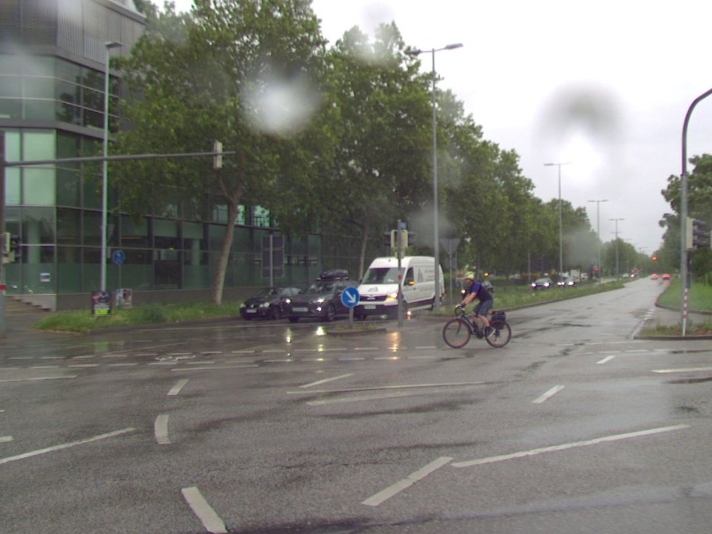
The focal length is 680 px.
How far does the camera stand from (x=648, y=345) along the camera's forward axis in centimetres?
1571

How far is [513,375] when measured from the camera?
431 inches

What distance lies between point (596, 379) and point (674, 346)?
19.4ft

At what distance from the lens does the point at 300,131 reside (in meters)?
31.5

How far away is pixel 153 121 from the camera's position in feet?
86.3

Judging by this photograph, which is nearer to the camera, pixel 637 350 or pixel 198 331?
pixel 637 350

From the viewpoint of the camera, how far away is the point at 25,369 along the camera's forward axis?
45.8 feet

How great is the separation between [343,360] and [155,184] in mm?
22911

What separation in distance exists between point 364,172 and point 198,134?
14.8 m

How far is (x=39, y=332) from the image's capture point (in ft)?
81.6

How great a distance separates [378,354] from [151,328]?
46.9 feet

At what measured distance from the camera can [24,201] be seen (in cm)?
3617

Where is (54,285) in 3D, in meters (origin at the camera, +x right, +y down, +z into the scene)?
(-15.29, 0.92, 36.17)

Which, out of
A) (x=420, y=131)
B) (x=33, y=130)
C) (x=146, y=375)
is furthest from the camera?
(x=420, y=131)

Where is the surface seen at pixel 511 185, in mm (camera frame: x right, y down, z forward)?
(16389, -8302, 70223)

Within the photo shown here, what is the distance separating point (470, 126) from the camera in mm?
59130

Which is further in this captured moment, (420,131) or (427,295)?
(420,131)

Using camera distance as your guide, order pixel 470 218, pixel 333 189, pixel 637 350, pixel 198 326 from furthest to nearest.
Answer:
pixel 470 218 > pixel 333 189 > pixel 198 326 > pixel 637 350

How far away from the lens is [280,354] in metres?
15.7

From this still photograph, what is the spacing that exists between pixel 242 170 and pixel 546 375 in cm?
2470

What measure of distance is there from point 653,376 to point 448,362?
383 cm

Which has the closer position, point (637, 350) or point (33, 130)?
point (637, 350)

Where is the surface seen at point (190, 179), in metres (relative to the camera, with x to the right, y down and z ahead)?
(-7.35, -3.79, 31.13)
